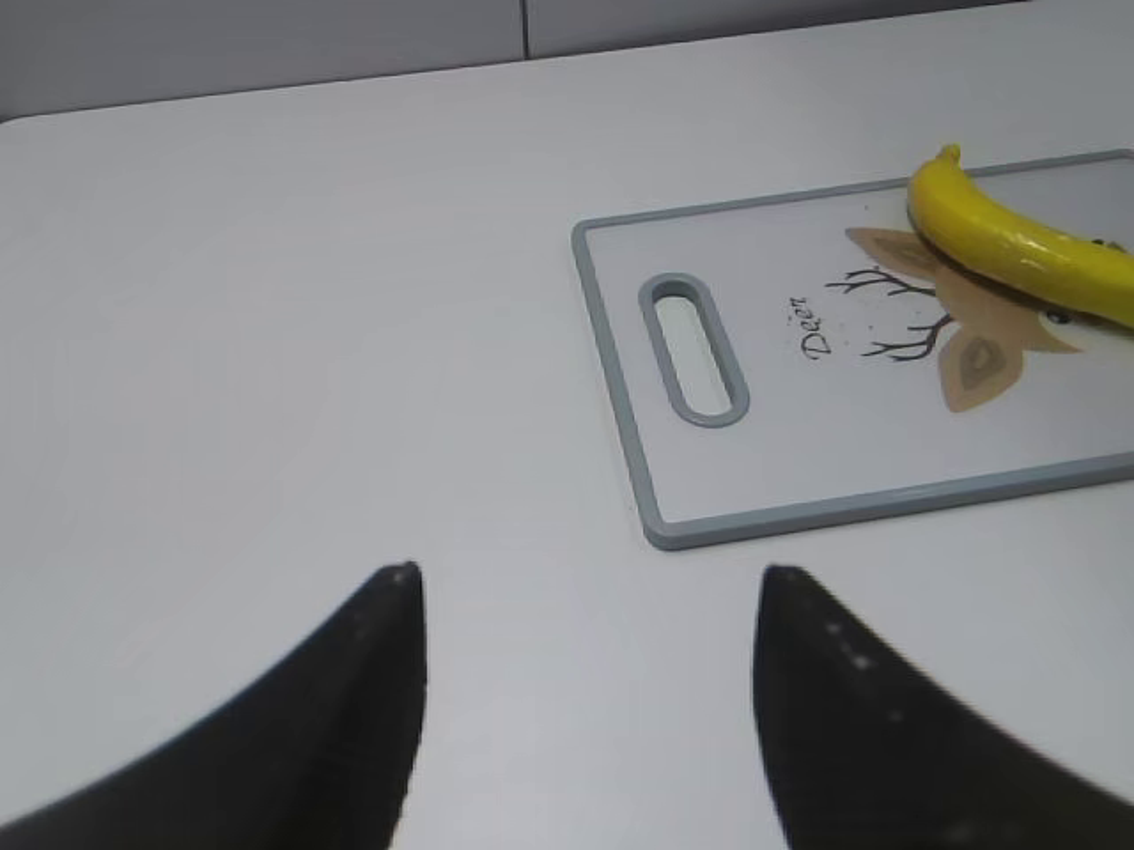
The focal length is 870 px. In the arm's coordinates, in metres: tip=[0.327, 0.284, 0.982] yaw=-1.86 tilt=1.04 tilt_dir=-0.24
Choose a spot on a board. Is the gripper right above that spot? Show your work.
Board: pixel (798, 445)
Going straight down, the gripper lands: below the picture
Offset right in the picture ≈ 0.086 m
Offset up in the picture ≈ 0.184 m
Picture right, in the arm's axes = (cos(yaw), sin(yaw)) = (cos(-1.86), sin(-1.86)) = (-0.285, -0.958)
Picture up, in the arm's axes = (-sin(yaw), cos(yaw)) = (0.958, -0.285)
Move = offset right · picture right + offset up · picture up = 0.086 · (-0.285, -0.958) + 0.184 · (0.958, -0.285) = (0.152, -0.135) m
Goal = tip + move = (0.327, 0.284) + (0.152, -0.135) = (0.479, 0.149) m
Length of the move = √(0.152² + (-0.135)²) = 0.203 m
Lined up (within 0.02 m)? 0.203 ≥ 0.02, so no
